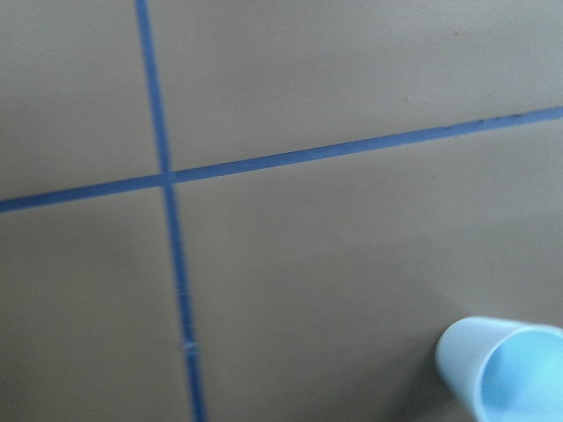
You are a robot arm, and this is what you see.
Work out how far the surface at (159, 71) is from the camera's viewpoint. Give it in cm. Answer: 35.8 centimetres
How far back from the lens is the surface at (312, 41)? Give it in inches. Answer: 14.3 inches
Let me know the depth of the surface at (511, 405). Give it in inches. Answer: 13.3 inches
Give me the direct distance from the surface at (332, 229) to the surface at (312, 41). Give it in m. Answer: 0.167 metres
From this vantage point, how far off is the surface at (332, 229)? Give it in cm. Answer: 35.1 centimetres
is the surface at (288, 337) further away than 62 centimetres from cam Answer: No
